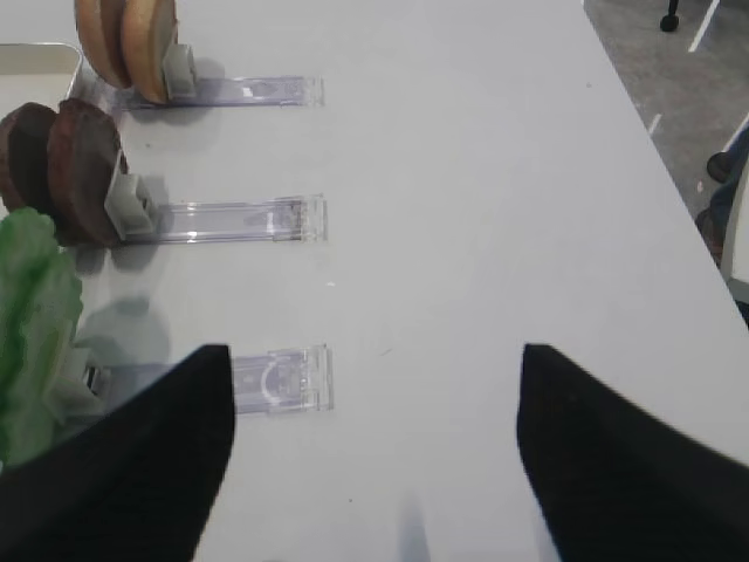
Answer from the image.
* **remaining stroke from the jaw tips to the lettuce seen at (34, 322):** 10.6 cm
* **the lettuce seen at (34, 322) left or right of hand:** left
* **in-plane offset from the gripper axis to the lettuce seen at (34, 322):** left: 13.9 cm, down: 4.1 cm
